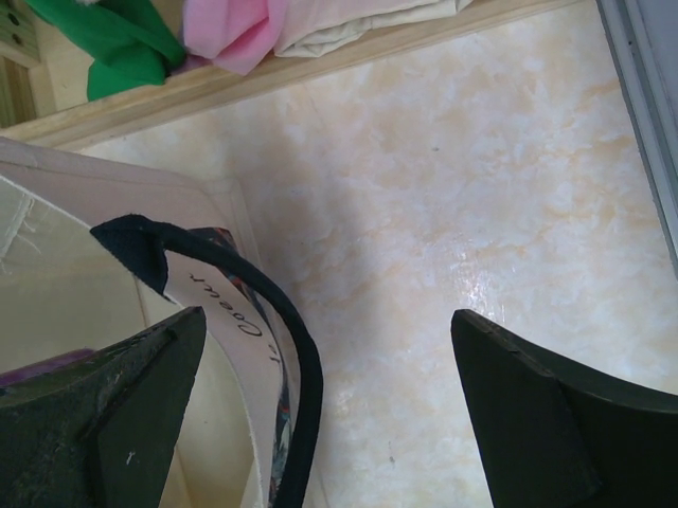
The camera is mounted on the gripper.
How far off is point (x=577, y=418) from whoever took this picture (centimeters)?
I'd estimate 7.5 cm.
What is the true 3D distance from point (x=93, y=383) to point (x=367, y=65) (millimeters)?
I'd say 381 mm.
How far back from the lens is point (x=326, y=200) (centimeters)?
Looks like 39.7 cm.
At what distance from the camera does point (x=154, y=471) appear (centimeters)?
That's 10.8 cm.
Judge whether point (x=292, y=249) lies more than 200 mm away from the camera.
Yes
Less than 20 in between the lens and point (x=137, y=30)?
Yes
